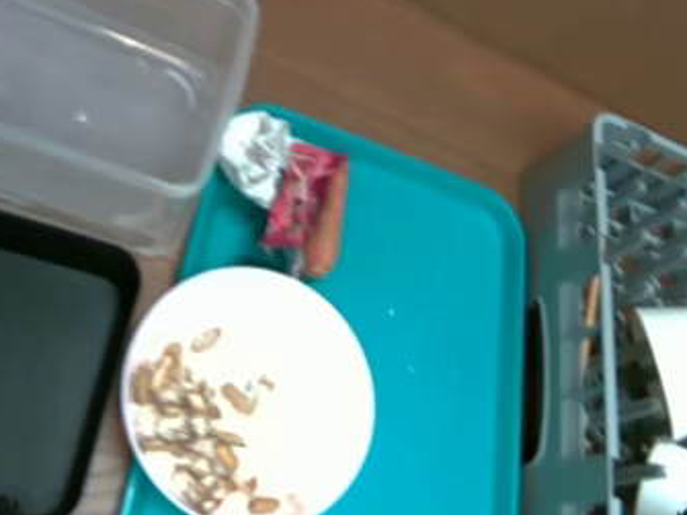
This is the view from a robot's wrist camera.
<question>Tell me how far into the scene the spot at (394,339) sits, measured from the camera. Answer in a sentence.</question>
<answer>The depth is 557 mm.</answer>
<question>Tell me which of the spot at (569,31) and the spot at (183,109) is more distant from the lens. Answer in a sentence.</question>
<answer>The spot at (569,31) is further.</answer>
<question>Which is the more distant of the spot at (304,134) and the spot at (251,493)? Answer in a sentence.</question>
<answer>The spot at (304,134) is further away.</answer>
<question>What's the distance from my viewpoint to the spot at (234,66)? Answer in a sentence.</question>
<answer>It's about 478 mm away.</answer>
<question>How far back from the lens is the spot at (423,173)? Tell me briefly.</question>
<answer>Around 626 mm.</answer>
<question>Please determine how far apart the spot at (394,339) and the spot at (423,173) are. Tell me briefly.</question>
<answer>approx 165 mm</answer>
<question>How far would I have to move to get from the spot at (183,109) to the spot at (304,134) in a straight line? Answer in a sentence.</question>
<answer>It comes to 105 mm.</answer>
